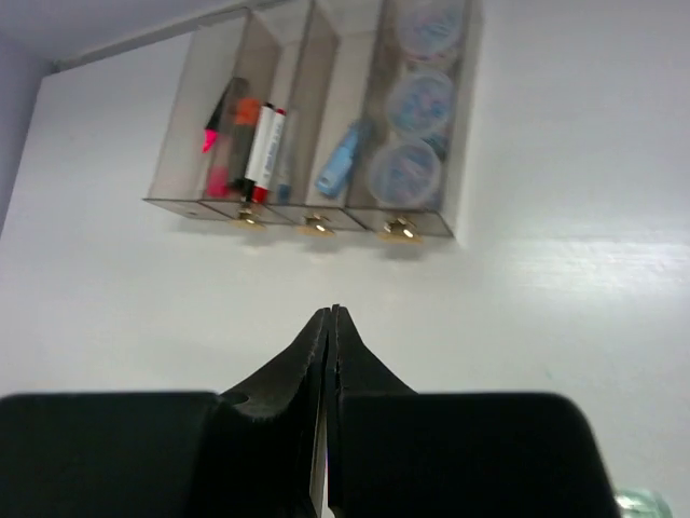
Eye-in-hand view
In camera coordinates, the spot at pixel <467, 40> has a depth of 341 mm.
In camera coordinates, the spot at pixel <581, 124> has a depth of 345 mm.
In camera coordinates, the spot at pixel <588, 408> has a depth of 299 mm.
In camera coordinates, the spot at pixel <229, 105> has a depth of 478 mm.
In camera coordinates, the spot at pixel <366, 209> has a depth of 340 mm.
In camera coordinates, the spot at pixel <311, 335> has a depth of 115 mm.
